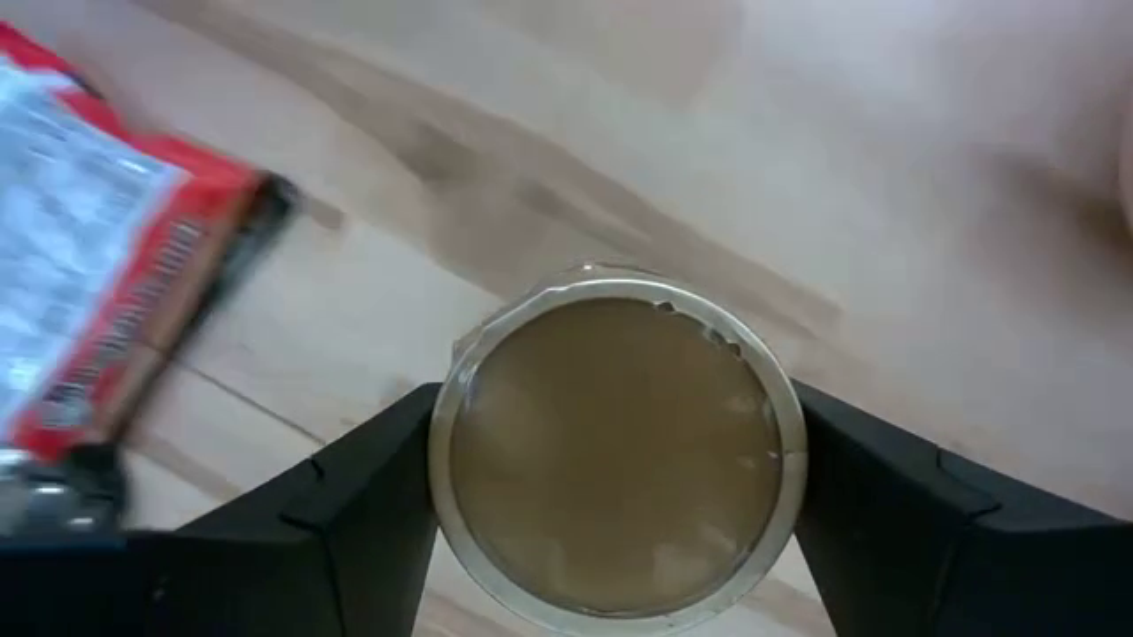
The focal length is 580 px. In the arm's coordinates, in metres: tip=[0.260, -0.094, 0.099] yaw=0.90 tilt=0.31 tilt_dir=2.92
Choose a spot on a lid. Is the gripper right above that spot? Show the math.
Lid: at (620, 436)
Spot straight below the gripper: (619, 413)
Gap right in the picture ≈ 0.001 m
Gap up in the picture ≈ 0.001 m
Picture right, in the arm's axes = (cos(yaw), sin(yaw)) = (cos(0.90), sin(0.90)) = (0.622, 0.783)
Picture up, in the arm's axes = (-sin(yaw), cos(yaw)) = (-0.783, 0.622)
Move = gap right × picture right + gap up × picture up = 0.001 × (0.622, 0.783) + 0.001 × (-0.783, 0.622) = (0.000, 0.001) m
New position = tip + move = (0.260, -0.094) + (0.000, 0.001) = (0.260, -0.093) m
Length of the move = √(0.000² + 0.001²) = 0.001 m
Lined up (within 0.02 m)? 0.001 < 0.02, so yes
